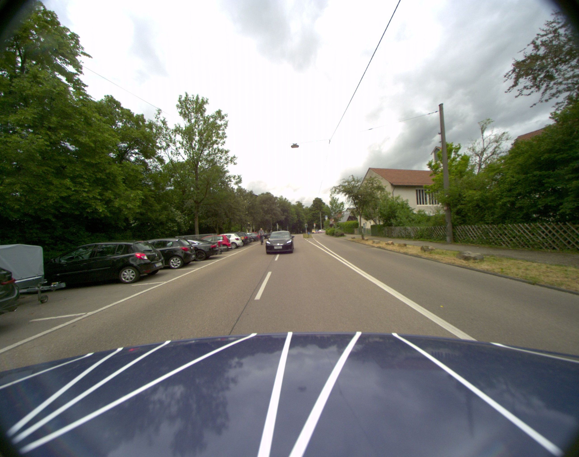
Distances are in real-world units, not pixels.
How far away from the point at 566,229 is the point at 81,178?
979 inches

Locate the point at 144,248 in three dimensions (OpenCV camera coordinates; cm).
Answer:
(-546, 65, 758)

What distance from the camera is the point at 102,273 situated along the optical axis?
6.56 m

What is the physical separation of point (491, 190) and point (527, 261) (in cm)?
529

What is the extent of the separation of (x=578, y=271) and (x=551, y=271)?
0.60 m

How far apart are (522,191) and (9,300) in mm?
16225

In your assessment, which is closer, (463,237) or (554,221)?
(554,221)

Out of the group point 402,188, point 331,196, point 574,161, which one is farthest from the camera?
point 402,188

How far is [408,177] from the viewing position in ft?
148

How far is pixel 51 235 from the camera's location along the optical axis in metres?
12.9

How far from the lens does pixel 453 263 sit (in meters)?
8.00

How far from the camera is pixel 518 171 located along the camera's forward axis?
362 inches

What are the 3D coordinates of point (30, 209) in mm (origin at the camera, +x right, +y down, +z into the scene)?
(-14589, -1177, 11380)

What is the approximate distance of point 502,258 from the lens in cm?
822

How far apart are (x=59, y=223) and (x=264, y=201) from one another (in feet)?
118

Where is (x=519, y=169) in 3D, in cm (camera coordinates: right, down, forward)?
(1003, -271, 893)

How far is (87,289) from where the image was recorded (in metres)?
7.09

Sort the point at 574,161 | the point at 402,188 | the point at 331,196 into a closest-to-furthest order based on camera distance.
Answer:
the point at 574,161
the point at 331,196
the point at 402,188

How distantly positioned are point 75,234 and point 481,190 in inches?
1039

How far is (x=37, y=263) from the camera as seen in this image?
17.9 ft

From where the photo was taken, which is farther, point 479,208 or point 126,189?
point 126,189

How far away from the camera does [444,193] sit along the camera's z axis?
12.8 m

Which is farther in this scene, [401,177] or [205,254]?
[401,177]
